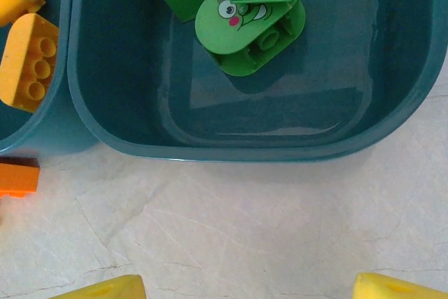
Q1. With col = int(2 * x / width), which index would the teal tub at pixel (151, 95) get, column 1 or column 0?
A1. Column 0

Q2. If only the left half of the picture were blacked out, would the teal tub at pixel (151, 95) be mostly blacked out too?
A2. Yes

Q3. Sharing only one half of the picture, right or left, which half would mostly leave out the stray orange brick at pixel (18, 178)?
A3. Right

